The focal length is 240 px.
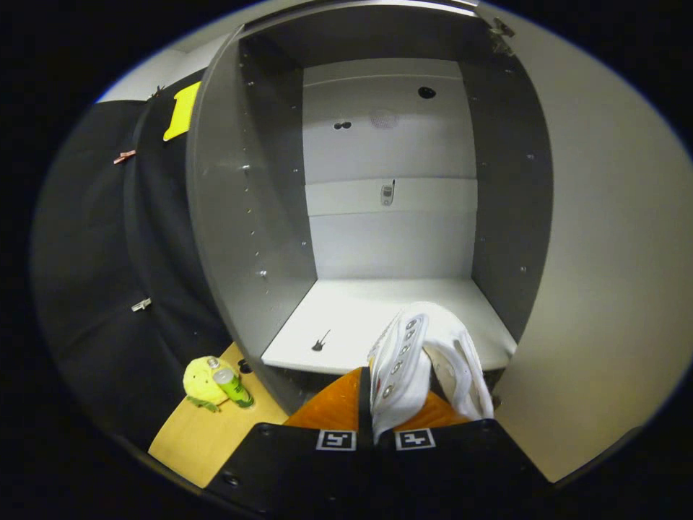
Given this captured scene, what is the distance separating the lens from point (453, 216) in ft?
1.381

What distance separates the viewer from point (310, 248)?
1.627 feet

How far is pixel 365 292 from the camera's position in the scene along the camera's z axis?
45.3 cm

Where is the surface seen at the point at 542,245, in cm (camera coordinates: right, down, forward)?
(20.8, -2.0, 19.0)

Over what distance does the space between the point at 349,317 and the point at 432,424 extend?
1.002 feet

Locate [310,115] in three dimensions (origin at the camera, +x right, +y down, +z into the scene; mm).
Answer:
(-87, -344, 404)

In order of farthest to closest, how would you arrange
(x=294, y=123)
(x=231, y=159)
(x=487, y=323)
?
(x=294, y=123) > (x=487, y=323) > (x=231, y=159)

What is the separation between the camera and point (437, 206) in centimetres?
42.3

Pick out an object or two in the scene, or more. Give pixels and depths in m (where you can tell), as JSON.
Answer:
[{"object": "cabinet", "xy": [247, 217], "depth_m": 0.280}, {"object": "white shoe", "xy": [424, 357]}]

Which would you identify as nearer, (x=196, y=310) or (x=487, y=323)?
(x=487, y=323)

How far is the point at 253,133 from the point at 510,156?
1.149ft

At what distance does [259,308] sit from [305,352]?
0.302ft

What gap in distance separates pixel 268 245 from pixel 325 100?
1.193 ft

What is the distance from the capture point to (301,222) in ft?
1.493

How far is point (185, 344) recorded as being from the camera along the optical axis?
811mm

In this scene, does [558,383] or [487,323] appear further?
[487,323]

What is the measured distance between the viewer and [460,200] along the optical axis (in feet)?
1.332

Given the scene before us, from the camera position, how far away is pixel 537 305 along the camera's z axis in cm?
19.1
